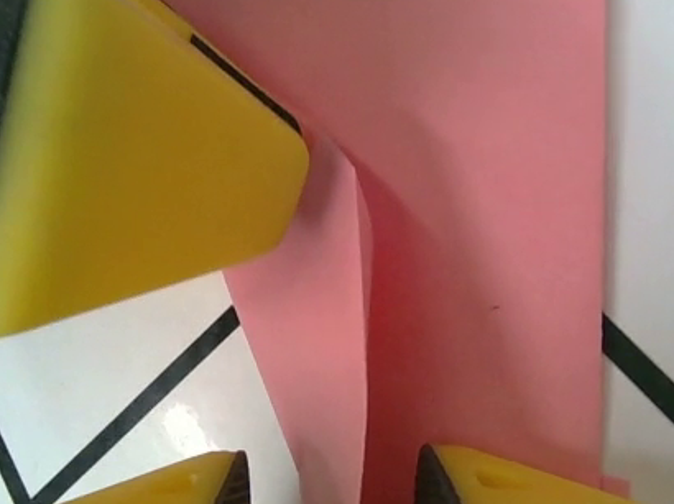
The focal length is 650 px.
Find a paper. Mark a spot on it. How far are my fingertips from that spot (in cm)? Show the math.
Where the fingertips would meet: at (336, 484), depth ≈ 9.3 cm
Paper: at (470, 91), depth ≈ 10.6 cm
Ahead = object depth - fingertip depth = 10.6 - 9.3 = 1.3 cm
Right of the fingertips ≈ 2.2 cm
Down from the fingertips ≈ -6.0 cm
Total distance = sqrt(ahead^2 + right^2 + down^2) = sqrt(1.3^2 + 2.2^2 + (-6.0)^2) = 6.5 cm
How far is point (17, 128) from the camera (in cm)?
5.4
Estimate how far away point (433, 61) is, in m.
0.11
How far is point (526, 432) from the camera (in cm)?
9.2
